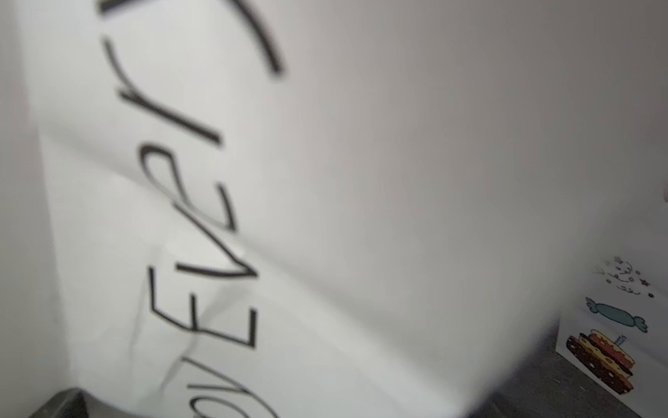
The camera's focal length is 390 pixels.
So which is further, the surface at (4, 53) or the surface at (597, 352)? The surface at (597, 352) is more distant.
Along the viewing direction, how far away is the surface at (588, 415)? Around 37.1 cm.
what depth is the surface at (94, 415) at It's roughly 9.1 cm from the lens.
